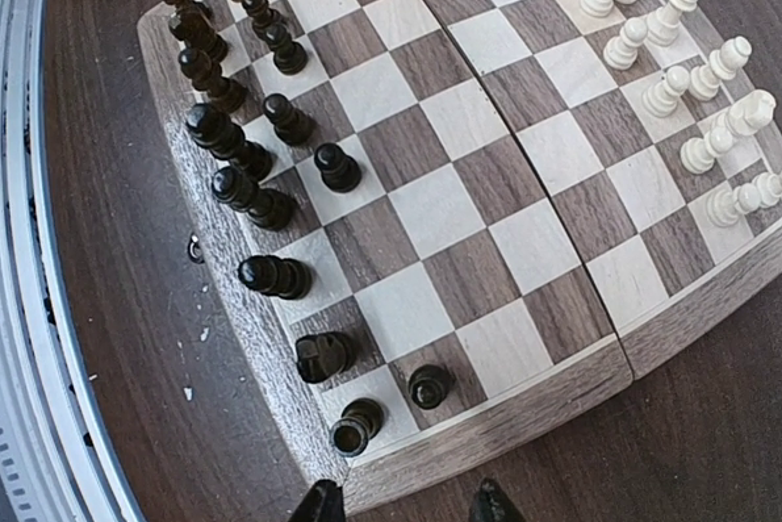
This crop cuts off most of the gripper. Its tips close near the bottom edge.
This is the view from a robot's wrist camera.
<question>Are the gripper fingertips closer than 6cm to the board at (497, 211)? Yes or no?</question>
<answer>No.</answer>
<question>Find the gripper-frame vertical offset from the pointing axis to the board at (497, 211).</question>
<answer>Up: 3.4cm.</answer>
